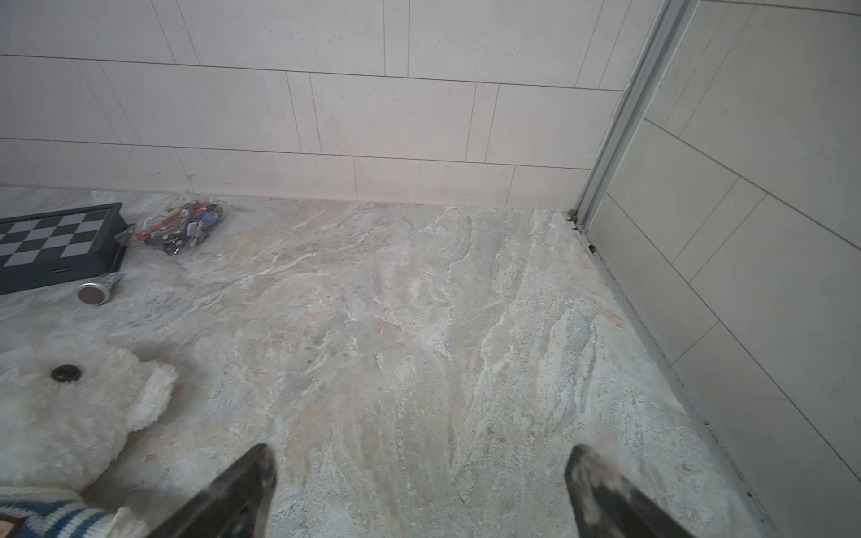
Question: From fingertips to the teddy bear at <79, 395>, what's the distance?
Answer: The fingertips are 29.7 centimeters from the teddy bear at <79, 395>.

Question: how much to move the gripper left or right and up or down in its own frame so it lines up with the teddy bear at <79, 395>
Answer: The alignment correction needed for the teddy bear at <79, 395> in the end effector's frame is 25.9 centimeters to the left and 8.6 centimeters down.

